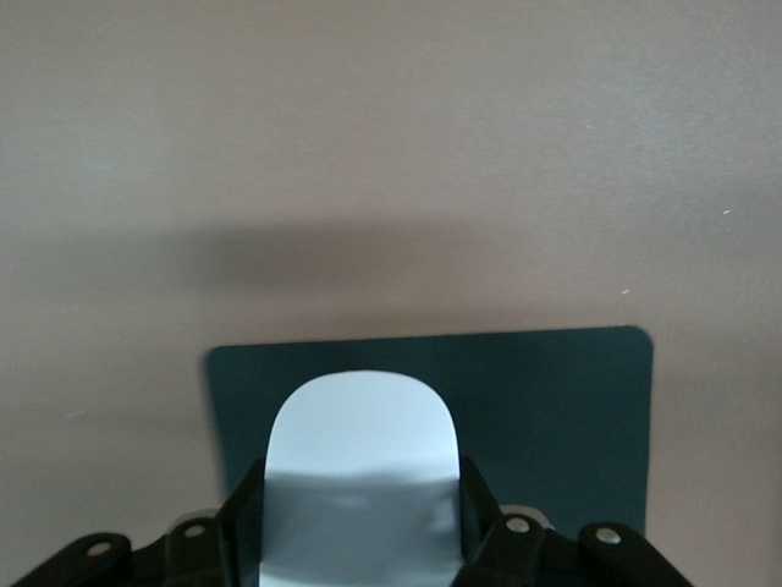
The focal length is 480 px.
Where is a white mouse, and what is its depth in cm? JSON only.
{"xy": [362, 471], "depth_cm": 13.5}
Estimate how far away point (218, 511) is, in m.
0.125
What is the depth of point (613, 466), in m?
0.223
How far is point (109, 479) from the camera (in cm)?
24.8
